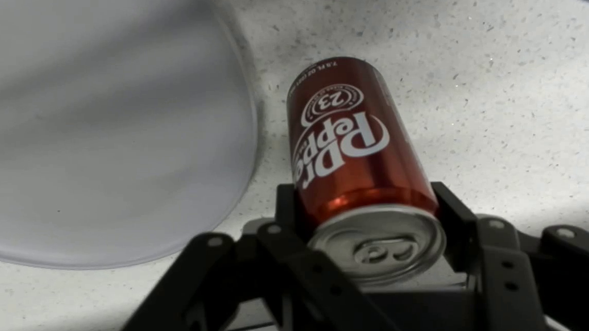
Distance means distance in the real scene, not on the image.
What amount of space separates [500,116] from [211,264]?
21.2 cm

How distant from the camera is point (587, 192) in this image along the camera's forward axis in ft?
0.96

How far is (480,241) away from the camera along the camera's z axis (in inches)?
4.36

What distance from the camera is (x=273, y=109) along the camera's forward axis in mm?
226

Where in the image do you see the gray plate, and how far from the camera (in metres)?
(113, 152), 0.234 metres

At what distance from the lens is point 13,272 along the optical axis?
31.5 cm

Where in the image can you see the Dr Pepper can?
[355,142]

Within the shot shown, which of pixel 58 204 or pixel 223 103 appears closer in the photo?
pixel 223 103

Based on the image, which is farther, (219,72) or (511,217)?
(511,217)

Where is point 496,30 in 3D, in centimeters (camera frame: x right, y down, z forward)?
(10.8, -7.2, 20.2)

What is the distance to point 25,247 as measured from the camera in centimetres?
28.1

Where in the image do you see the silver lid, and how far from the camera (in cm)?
[339, 241], 13.7 cm

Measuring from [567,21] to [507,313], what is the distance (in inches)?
7.58

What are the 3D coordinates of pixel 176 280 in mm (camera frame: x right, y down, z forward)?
(-31, 30, 98)

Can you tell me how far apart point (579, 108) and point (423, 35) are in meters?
0.12

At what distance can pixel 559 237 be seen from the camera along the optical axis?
0.374ft

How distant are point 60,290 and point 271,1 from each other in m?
0.32

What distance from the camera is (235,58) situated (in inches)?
7.60

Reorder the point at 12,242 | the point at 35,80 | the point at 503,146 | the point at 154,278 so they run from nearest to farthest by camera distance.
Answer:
the point at 35,80
the point at 503,146
the point at 12,242
the point at 154,278

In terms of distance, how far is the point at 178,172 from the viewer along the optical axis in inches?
9.71
